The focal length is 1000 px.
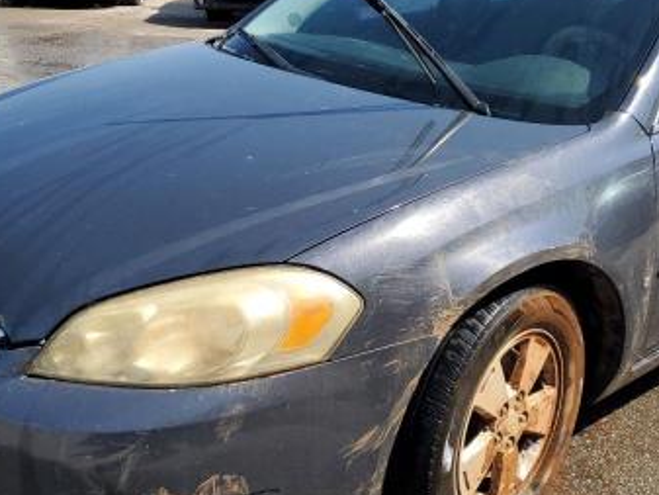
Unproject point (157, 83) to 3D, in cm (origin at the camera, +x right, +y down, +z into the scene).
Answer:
(-53, -51, 315)

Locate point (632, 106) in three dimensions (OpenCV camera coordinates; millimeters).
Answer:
(839, -390, 2742)

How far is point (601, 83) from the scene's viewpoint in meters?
2.82

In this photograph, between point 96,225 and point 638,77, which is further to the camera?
point 638,77

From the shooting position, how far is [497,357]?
2.36 metres

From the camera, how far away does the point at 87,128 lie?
2.75 meters

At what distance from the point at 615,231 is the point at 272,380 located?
1.09m

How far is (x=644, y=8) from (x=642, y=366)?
3.52ft

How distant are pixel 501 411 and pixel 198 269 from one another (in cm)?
88

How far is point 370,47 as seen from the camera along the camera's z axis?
125 inches

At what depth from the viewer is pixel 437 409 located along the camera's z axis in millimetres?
2233

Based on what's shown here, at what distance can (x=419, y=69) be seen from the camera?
2987 mm

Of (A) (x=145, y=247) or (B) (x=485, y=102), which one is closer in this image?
(A) (x=145, y=247)

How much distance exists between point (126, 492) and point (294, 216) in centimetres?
66

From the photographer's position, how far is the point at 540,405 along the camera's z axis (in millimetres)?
2605

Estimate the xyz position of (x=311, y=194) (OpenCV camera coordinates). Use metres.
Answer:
(-0.04, -0.12, 2.26)

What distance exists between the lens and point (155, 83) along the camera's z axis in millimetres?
3149

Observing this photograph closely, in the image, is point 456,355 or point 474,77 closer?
point 456,355

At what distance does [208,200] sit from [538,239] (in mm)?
787

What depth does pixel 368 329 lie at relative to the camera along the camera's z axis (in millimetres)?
2097

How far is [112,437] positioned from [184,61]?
1782 mm
